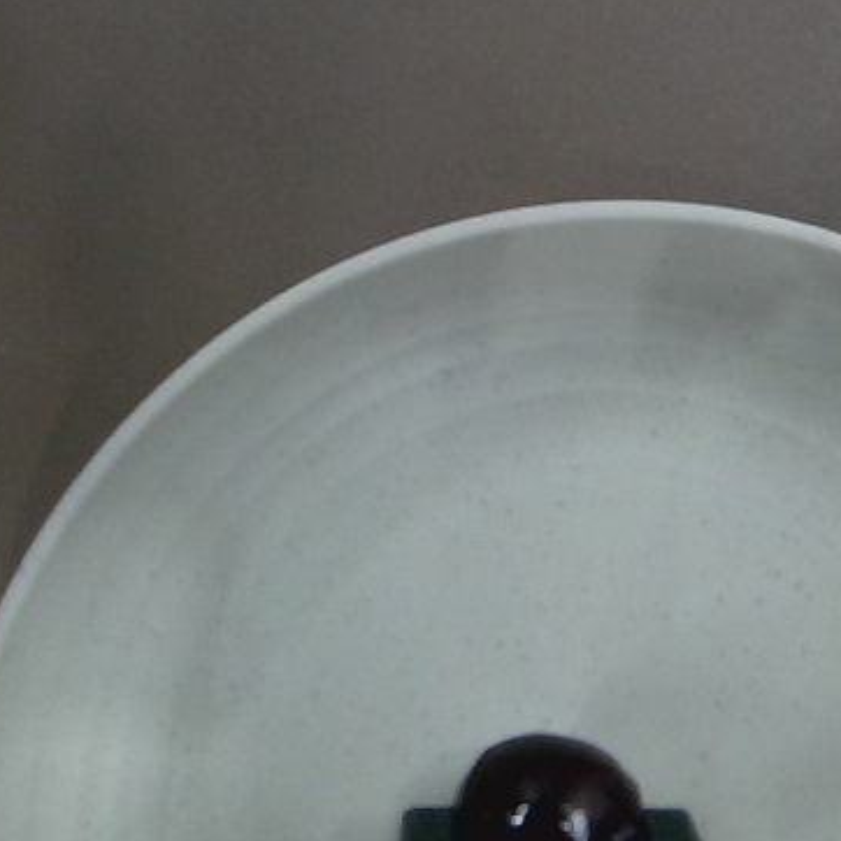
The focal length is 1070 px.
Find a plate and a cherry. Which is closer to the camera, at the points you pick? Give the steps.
Plate: pixel (712, 493), depth ≈ 17.8 cm
Cherry: pixel (535, 786), depth ≈ 15.1 cm
Depths: 15.1 < 17.8
Closer: cherry
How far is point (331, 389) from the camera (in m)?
0.176
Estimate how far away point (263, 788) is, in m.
0.177
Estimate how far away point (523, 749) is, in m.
0.157
